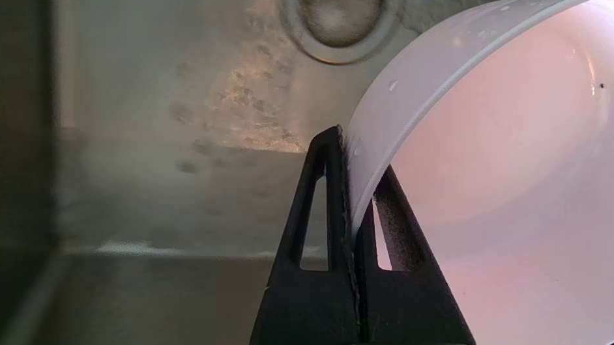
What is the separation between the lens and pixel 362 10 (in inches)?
15.53

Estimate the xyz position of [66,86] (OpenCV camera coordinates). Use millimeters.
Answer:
(-208, -75, 359)

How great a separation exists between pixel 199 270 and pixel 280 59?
0.219 metres

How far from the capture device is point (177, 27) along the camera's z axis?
363 millimetres

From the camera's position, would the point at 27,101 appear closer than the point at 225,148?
Yes

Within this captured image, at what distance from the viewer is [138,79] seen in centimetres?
37.1

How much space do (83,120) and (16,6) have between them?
4.68 inches

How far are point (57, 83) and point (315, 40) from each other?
0.231m

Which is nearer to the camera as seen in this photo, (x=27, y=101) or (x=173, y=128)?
(x=27, y=101)

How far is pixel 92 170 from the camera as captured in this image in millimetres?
387

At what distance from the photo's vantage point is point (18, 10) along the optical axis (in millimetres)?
276

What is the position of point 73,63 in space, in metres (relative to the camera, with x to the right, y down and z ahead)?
(-0.199, -0.094, 0.354)

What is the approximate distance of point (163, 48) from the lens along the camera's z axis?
1.202 ft

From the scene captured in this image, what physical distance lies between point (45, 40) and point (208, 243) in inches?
9.16

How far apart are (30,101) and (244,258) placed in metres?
0.239

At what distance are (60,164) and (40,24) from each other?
0.125 metres

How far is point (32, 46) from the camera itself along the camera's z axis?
1.003 feet

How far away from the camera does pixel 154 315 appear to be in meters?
0.359

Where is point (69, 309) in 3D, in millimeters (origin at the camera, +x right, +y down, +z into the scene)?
(-195, 112, 343)

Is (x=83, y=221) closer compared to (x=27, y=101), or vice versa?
(x=27, y=101)

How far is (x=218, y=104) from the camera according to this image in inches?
15.52
